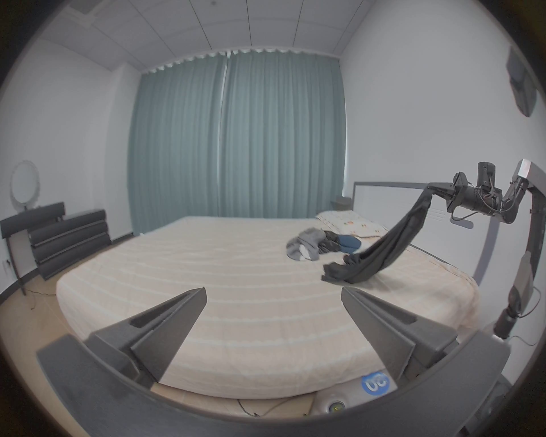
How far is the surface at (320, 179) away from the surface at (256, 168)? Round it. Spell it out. Eighty-five centimetres.
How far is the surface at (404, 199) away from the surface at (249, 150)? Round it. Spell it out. One hundred seventy-two centimetres.
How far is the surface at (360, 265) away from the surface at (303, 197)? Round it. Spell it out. One hundred fifty-three centimetres.
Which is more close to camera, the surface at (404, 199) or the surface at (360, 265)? The surface at (360, 265).
